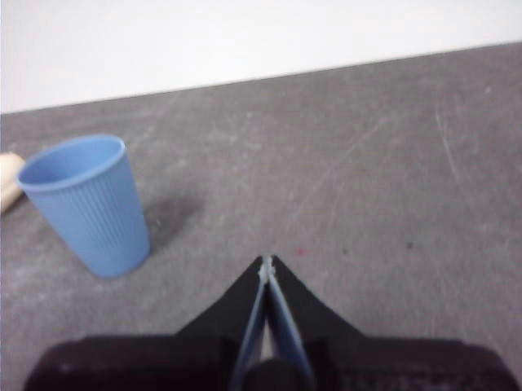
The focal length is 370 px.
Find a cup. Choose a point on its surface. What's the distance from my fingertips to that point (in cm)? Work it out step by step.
Where the fingertips would meet: pixel (267, 265), depth ≈ 13.4 cm
Cup: pixel (87, 204), depth ≈ 25.7 cm
Ahead = object depth - fingertip depth = 25.7 - 13.4 = 12.3 cm
Right of the fingertips ≈ -12.5 cm
Down from the fingertips ≈ -1.9 cm
Distance = √(ahead² + right² + down²) = √(12.3² + (-12.5)² + (-1.9)²) = 17.6 cm
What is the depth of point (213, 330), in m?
0.08
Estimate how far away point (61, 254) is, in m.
0.36
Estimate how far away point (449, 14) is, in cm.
66.2
